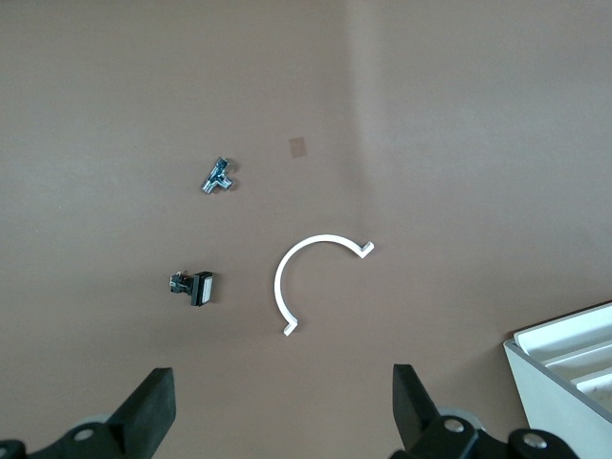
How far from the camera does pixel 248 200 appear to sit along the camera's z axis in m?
0.591

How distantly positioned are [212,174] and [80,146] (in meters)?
0.219

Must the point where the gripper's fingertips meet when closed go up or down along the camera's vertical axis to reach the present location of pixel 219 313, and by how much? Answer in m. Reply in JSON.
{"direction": "down", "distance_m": 0.068}

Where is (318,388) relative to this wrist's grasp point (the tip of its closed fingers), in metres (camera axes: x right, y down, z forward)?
(0.027, 0.196, 0.452)

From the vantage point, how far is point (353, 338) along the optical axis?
609 millimetres

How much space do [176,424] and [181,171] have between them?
423 millimetres

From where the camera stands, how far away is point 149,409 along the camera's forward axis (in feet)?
0.416

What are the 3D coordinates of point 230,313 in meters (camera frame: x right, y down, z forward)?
(-0.128, 0.130, 0.607)

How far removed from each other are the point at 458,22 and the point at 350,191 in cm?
30.6

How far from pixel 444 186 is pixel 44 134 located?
640mm

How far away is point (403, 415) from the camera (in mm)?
133

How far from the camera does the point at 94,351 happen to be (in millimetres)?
614

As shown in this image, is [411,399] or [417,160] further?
[417,160]

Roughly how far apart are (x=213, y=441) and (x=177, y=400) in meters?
0.094

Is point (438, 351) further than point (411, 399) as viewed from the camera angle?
Yes

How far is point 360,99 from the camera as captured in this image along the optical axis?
1.889 feet

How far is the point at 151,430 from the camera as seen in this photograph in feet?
0.423

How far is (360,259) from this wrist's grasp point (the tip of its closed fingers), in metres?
0.444

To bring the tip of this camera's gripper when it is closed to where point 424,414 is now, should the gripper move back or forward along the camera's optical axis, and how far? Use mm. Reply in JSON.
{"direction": "back", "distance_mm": 51}

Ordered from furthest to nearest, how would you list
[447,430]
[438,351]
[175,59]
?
[438,351] → [175,59] → [447,430]

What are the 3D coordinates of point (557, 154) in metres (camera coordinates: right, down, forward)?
(0.393, -0.125, 0.579)

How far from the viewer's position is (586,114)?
0.573m

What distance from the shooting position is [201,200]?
592mm

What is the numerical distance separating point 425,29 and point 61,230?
0.658 metres

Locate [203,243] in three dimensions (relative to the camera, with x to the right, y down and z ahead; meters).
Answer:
(-0.171, 0.016, 0.598)

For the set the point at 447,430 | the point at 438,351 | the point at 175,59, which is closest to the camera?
the point at 447,430

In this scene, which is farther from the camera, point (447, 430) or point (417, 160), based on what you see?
point (417, 160)
